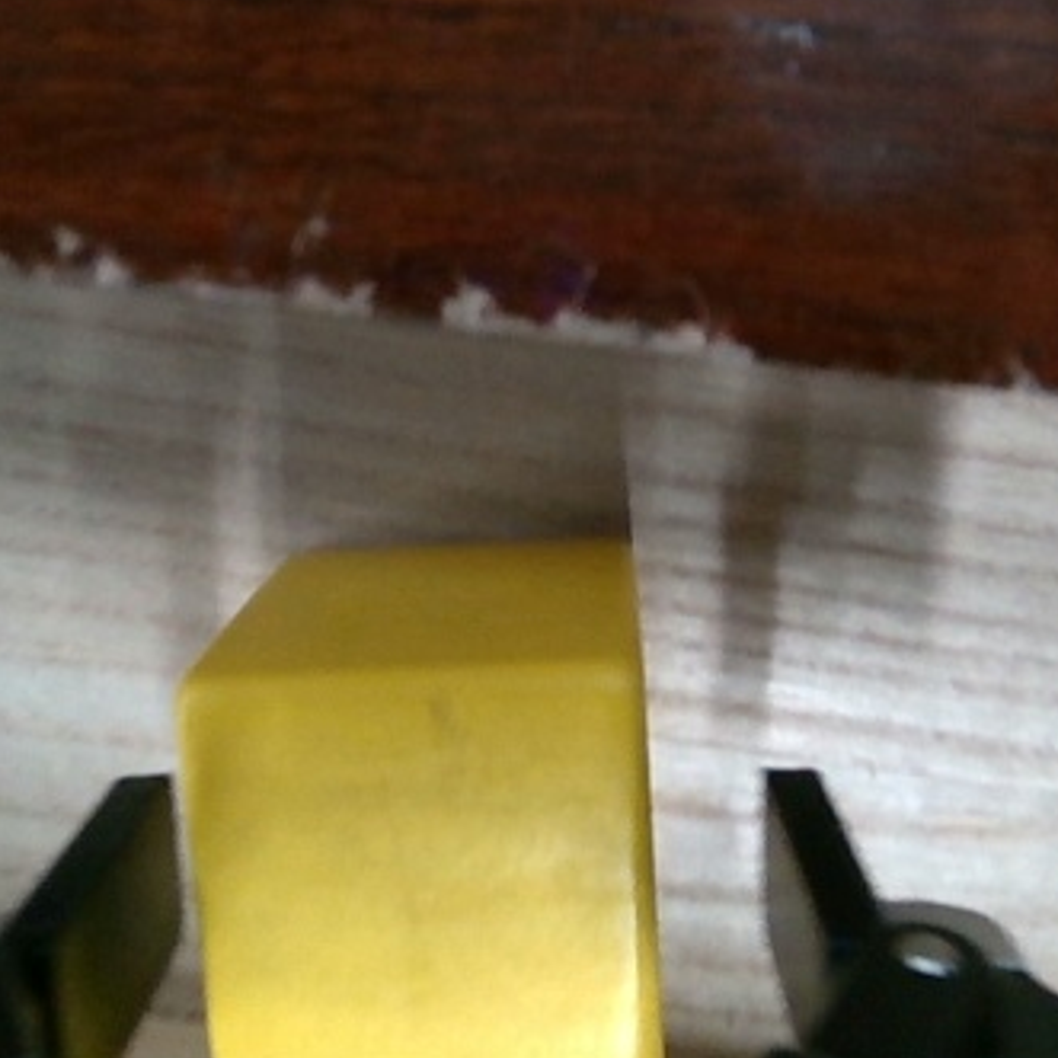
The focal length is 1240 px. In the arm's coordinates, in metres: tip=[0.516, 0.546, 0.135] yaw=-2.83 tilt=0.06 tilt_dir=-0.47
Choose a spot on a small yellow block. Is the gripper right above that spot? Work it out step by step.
Small yellow block: pixel (410, 727)
Going straight down, the gripper lands at: (469, 813)
Error right in the picture ≈ -0.002 m
Error up in the picture ≈ 0.026 m
Picture right, in the arm's axes = (cos(yaw), sin(yaw)) = (cos(-2.83), sin(-2.83)) = (-0.952, -0.307)
Picture up, in the arm's axes = (-sin(yaw), cos(yaw)) = (0.307, -0.952)
Move = error right × picture right + error up × picture up = -0.002 × (-0.952, -0.307) + 0.026 × (0.307, -0.952) = (0.010, -0.024) m
New position = tip + move = (0.516, 0.546) + (0.010, -0.024) = (0.526, 0.522) m
Length of the move = √(0.010² + (-0.024)²) = 0.026 m
Lined up (within 0.02 m)? 0.026 ≥ 0.02, so no
